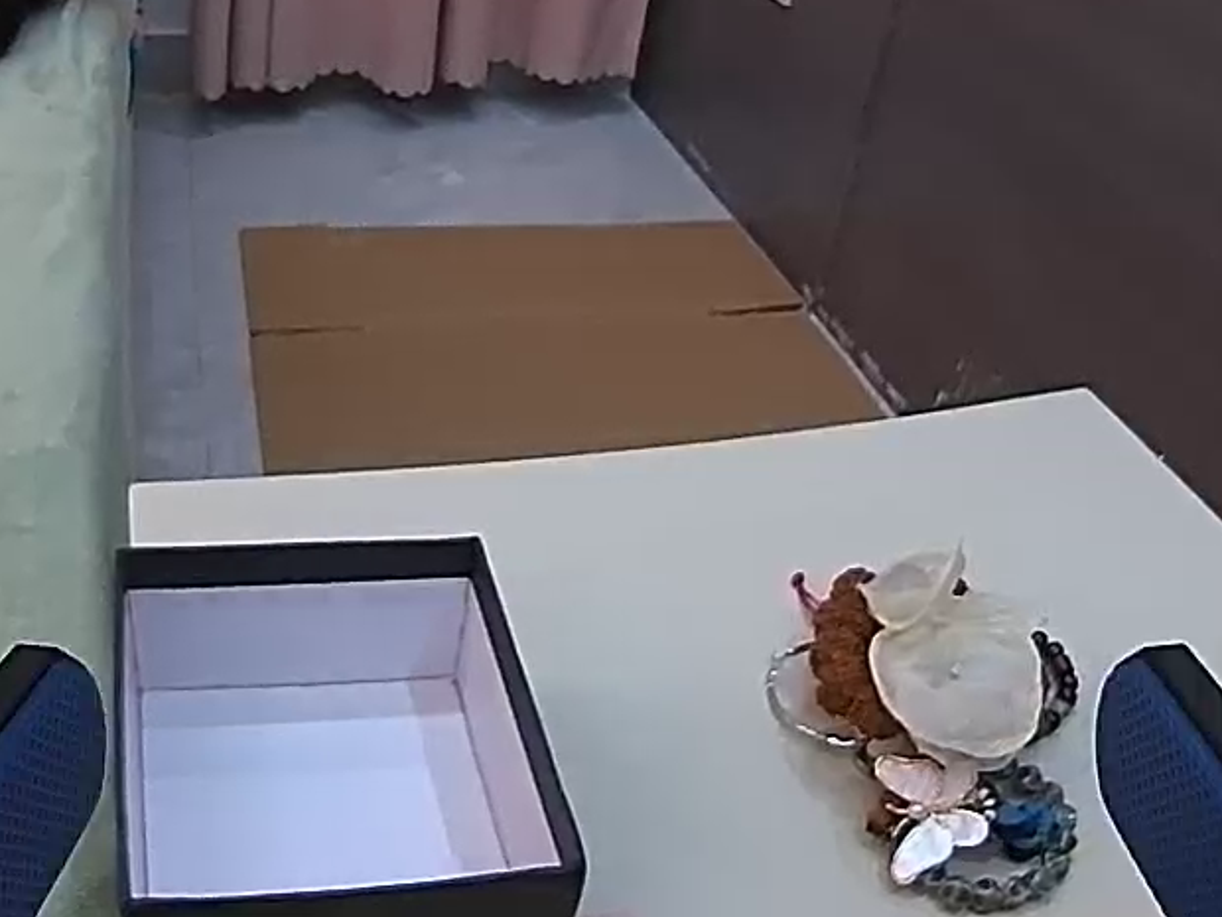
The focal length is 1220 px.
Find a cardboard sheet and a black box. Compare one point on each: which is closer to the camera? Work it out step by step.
Cardboard sheet: at (436, 344), depth: about 130.9 cm
Black box: at (338, 797), depth: about 31.2 cm
Comparison: 31.2 < 130.9
Closer to the camera: black box
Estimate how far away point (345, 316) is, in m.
1.327
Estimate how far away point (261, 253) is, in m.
1.423
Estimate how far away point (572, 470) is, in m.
0.458
